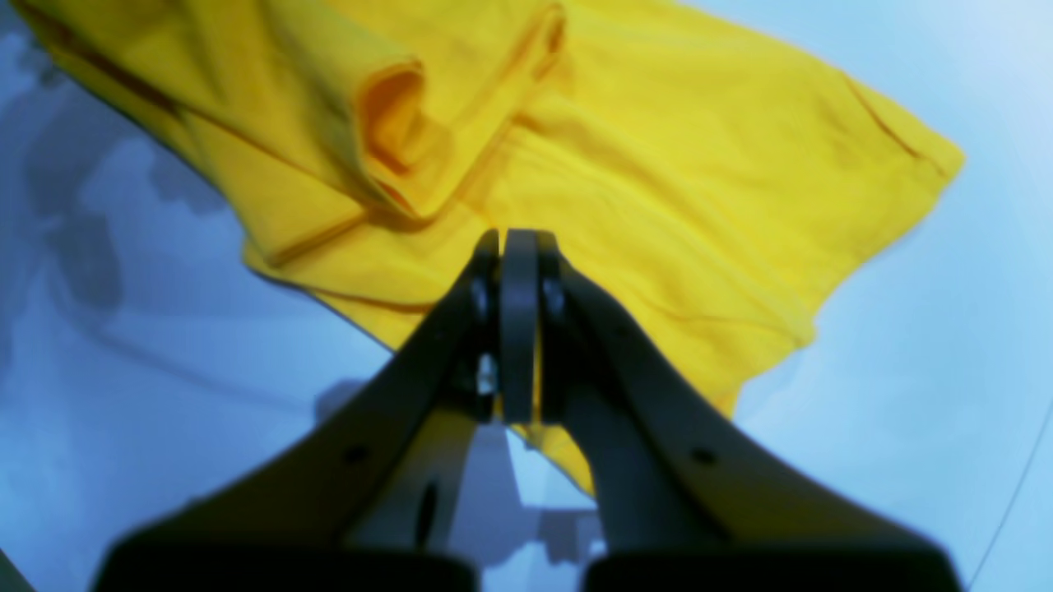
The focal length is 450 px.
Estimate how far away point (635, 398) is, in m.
0.07
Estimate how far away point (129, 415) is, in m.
0.19
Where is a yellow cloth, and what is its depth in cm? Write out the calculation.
Location: (700, 233)
Endpoints: (81, 82), (884, 246)
Apparent size = sqrt((884 - 81)^2 + (246 - 82)^2) = 820 px
True size ≈ 37.5 cm
Depth = focal length * true size / apparent size = 450 * 37.5 / 820 = 20.6 cm
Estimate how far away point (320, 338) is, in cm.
19.5
